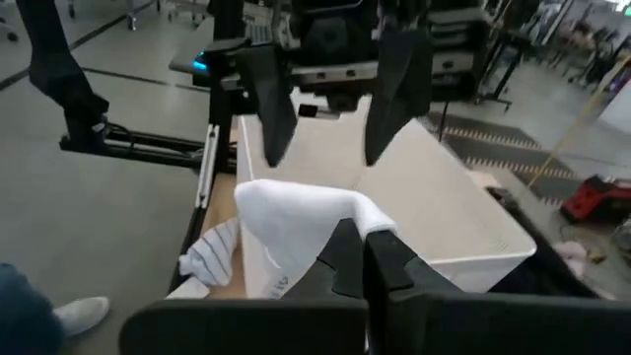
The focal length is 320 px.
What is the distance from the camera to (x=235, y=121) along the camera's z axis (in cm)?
66.1

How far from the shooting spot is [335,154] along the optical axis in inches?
24.85

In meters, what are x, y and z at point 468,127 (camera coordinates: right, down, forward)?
(1.700, -0.588, 3.620)

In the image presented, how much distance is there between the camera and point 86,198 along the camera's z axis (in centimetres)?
155.9

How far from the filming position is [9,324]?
0.71 meters

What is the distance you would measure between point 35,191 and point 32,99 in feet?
3.25

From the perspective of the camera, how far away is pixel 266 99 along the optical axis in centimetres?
20.4

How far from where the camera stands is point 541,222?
7.895 feet

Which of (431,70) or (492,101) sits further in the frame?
(492,101)

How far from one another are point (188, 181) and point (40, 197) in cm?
66.8

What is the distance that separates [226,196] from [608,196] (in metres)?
2.95

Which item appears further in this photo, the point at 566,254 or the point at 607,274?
the point at 607,274

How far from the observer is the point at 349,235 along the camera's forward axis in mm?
89

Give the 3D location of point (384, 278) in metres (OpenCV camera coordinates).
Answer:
(0.014, 0.021, 0.067)

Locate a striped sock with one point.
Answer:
[208, 258]

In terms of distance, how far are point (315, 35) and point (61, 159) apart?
6.775ft

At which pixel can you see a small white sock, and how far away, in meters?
(297,219), 0.134 meters

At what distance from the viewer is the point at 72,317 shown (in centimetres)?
107.4

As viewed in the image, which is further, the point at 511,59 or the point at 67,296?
the point at 511,59
